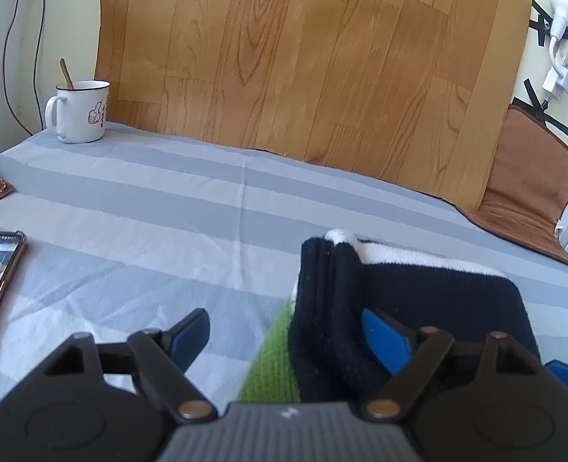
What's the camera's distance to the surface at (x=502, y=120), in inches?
roughly 18.7 inches
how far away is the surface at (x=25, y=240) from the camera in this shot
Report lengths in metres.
roughly 0.192 metres
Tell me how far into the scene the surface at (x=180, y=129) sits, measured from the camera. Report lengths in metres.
roughly 0.496 metres
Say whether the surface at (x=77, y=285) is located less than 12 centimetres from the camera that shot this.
no
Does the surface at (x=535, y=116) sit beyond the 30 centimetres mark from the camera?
yes
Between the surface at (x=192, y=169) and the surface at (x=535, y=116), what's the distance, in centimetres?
roughly 66.3 centimetres
